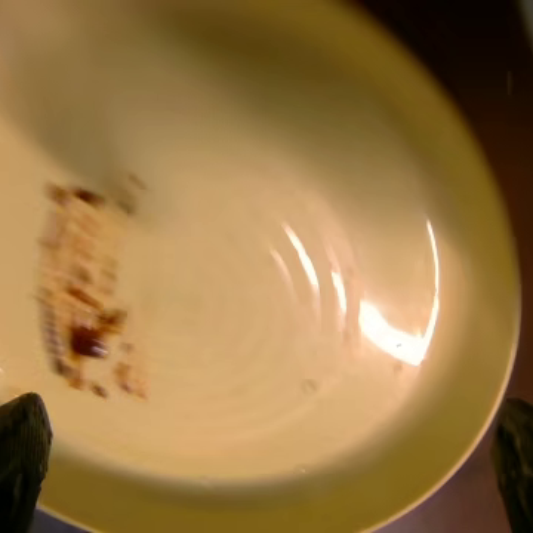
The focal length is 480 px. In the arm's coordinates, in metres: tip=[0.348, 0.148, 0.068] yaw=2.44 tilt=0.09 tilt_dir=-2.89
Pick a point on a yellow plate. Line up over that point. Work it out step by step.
Yellow plate: at (210, 267)
Where the gripper would land: (256, 316)
Offset right in the picture ~ -0.013 m
Offset up in the picture ~ 0.015 m
Picture right, in the arm's axes = (cos(yaw), sin(yaw)) = (cos(2.44), sin(2.44)) = (-0.764, 0.645)
Picture up, in the arm's axes = (-sin(yaw), cos(yaw)) = (-0.645, -0.764)
Move = offset right * picture right + offset up * picture up = -0.013 * (-0.764, 0.645) + 0.015 * (-0.645, -0.764) = (0.000, -0.020) m
Goal = tip + move = (0.348, 0.148) + (0.000, -0.020) = (0.348, 0.128) m
Length of the move = sqrt(0.000**2 + (-0.020)**2) = 0.02000 m
Lined up to begin with (within 0.02 m)? 0.02000 >= 0.02, so no
